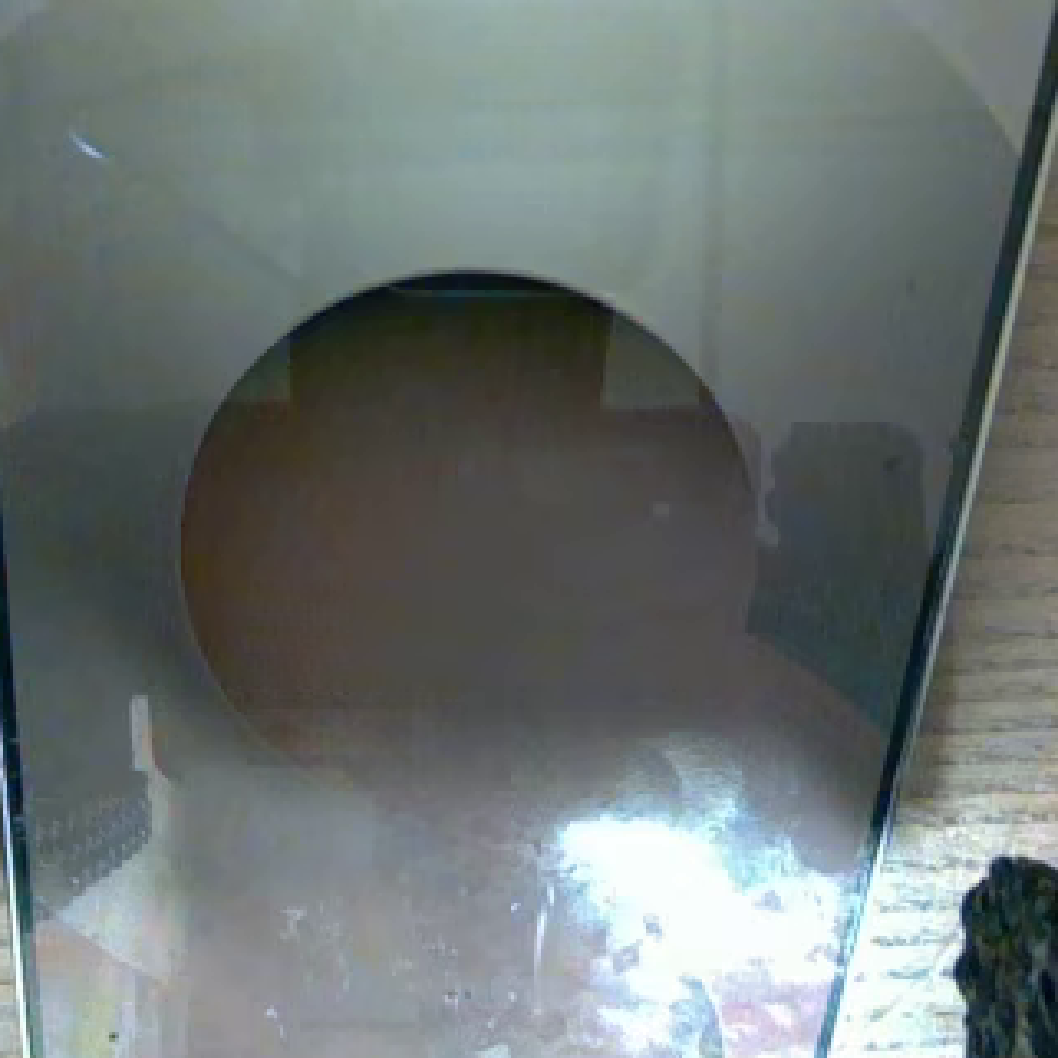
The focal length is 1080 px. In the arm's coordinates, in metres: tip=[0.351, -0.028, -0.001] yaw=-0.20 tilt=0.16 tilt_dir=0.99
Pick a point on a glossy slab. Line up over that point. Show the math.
Glossy slab: pixel (492, 608)
Where the gripper would land: (452, 864)
Offset right in the picture ≈ 0.004 m
Offset up in the picture ≈ 0.026 m
Picture right, in the arm's axes = (cos(yaw), sin(yaw)) = (cos(-0.20), sin(-0.20)) = (0.980, -0.199)
Picture up, in the arm's axes = (-sin(yaw), cos(yaw)) = (0.199, 0.980)
Move = offset right * picture right + offset up * picture up = 0.004 * (0.980, -0.199) + 0.026 * (0.199, 0.980) = (0.009, 0.025) m
Target = tip + move = (0.351, -0.028) + (0.009, 0.025) = (0.360, -0.003) m
Distance to move = sqrt(0.009^2 + 0.025^2) = 0.027 m
Lined up to begin with (within 0.02 m)? 0.027 >= 0.02, so no
